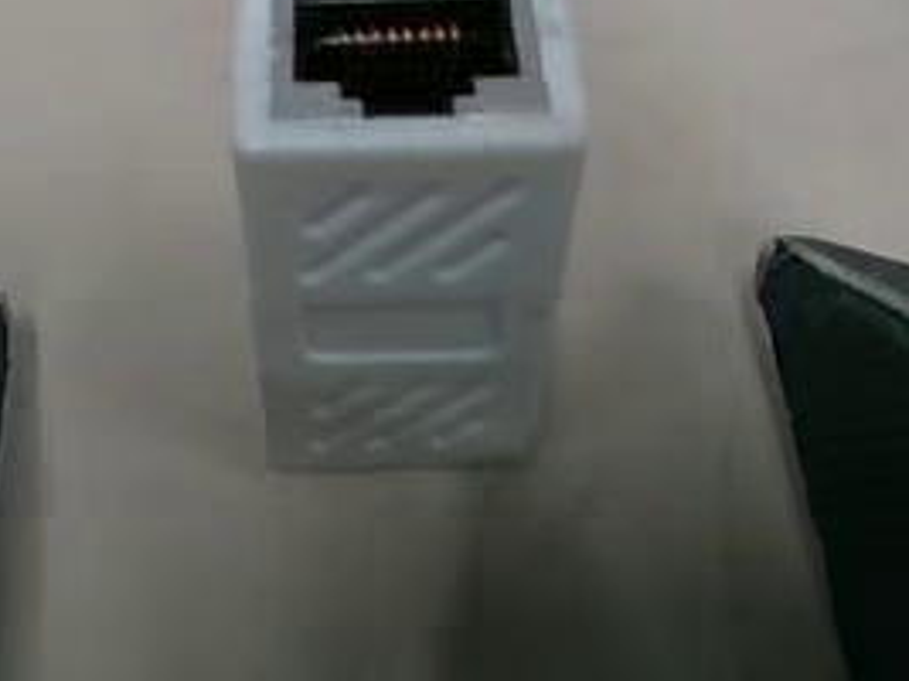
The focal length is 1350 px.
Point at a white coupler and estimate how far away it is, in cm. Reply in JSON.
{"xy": [403, 195], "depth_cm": 8.1}
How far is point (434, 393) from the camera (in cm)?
9.0
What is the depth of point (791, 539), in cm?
9.4
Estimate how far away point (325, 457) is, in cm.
9.7
